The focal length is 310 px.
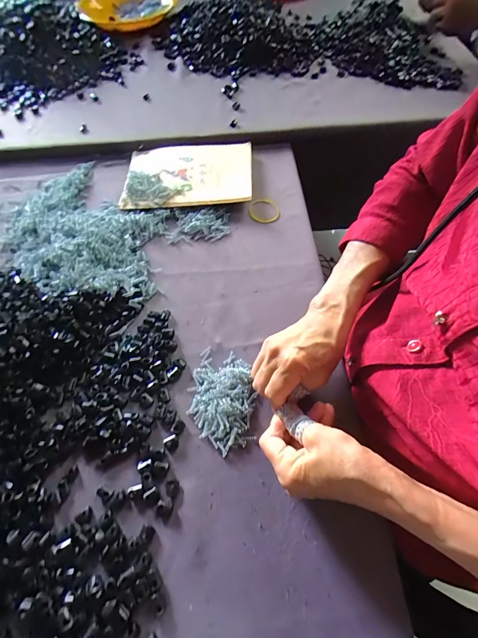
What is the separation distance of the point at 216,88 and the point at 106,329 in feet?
2.086

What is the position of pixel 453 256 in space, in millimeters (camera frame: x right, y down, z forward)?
(159, -46, 228)

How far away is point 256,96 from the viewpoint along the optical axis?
61.0cm

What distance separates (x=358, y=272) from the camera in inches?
12.74

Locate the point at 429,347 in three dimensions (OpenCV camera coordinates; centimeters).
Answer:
(16.1, 2.4, 25.8)

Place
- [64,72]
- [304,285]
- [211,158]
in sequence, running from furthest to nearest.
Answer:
[64,72], [211,158], [304,285]

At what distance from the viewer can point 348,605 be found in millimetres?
257

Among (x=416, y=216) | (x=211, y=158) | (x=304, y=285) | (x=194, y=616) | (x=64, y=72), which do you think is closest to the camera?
(x=194, y=616)

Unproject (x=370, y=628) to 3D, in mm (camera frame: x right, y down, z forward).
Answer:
(107, 251, 248)

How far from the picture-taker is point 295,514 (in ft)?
0.954

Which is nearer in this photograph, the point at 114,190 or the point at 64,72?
the point at 114,190

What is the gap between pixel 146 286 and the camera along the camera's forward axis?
41.5 cm

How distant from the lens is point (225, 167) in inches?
20.90

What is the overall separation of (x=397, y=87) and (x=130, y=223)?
59.3 cm

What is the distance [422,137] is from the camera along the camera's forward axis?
0.335 meters

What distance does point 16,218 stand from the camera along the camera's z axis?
0.488 metres

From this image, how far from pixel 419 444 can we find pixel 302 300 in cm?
20.9

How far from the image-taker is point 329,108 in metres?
0.595

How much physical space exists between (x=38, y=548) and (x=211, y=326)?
270 millimetres

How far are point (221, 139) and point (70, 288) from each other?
36.4 cm

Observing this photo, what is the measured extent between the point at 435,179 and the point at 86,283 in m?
0.424

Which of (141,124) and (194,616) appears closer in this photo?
(194,616)
